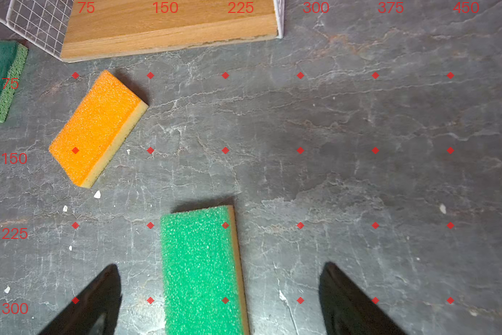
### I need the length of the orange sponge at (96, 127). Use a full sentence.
Taking its longest dimension, the orange sponge at (96, 127) measures about 11.5 cm.

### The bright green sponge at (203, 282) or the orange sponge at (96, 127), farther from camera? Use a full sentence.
Between the orange sponge at (96, 127) and the bright green sponge at (203, 282), the one that lies farther from the camera is the orange sponge.

